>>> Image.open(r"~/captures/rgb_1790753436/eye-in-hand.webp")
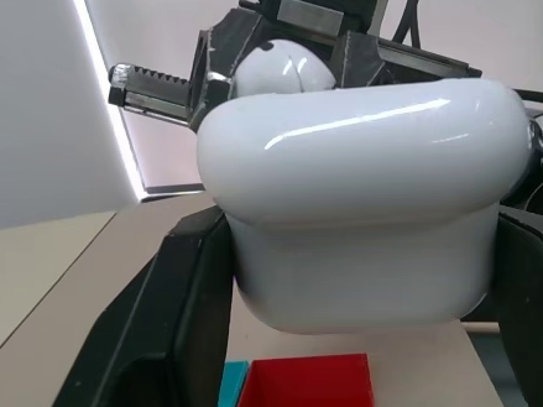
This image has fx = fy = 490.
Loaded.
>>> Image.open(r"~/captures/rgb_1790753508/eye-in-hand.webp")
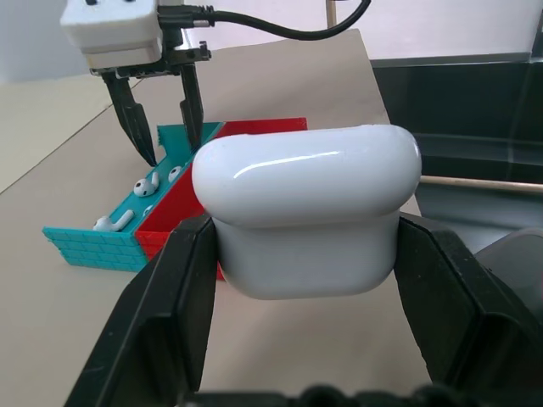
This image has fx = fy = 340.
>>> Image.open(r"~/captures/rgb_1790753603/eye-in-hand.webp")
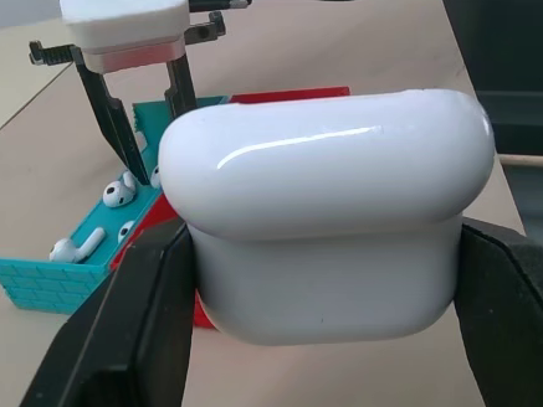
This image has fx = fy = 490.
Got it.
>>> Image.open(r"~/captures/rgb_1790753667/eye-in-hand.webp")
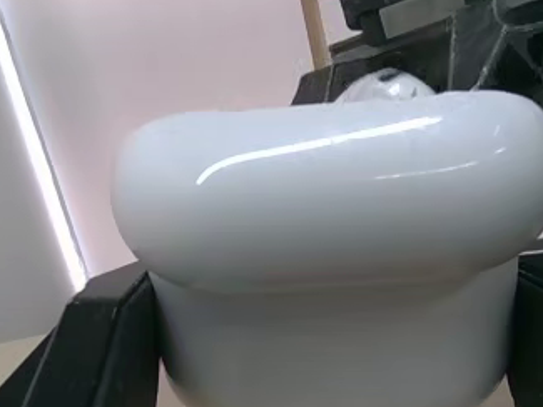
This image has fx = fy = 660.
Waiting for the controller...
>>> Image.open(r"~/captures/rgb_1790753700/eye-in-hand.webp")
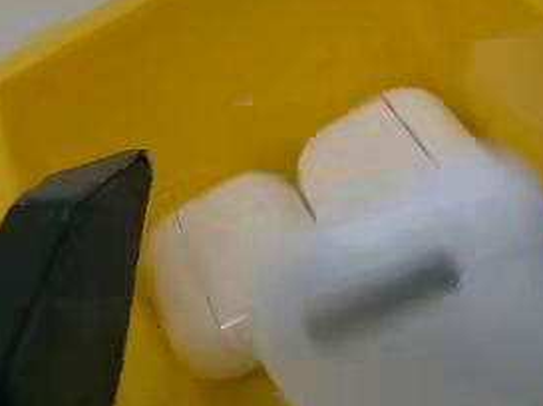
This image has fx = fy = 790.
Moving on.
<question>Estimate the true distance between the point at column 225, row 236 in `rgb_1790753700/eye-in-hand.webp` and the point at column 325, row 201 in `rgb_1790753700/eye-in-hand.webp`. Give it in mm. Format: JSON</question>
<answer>{"result_mm": 25}</answer>
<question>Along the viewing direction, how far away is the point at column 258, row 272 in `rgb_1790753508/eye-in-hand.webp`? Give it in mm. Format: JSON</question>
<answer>{"result_mm": 89}</answer>
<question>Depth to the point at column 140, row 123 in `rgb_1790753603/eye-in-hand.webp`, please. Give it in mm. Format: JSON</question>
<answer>{"result_mm": 315}</answer>
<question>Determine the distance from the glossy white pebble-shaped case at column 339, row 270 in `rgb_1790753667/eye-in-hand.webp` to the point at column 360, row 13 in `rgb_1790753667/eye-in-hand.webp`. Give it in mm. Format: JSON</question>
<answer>{"result_mm": 115}</answer>
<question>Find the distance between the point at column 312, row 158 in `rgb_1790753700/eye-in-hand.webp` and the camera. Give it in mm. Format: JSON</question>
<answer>{"result_mm": 183}</answer>
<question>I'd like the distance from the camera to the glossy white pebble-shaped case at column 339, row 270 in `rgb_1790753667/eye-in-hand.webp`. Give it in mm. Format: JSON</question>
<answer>{"result_mm": 77}</answer>
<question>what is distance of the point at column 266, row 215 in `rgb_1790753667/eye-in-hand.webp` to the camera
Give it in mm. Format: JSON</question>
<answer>{"result_mm": 74}</answer>
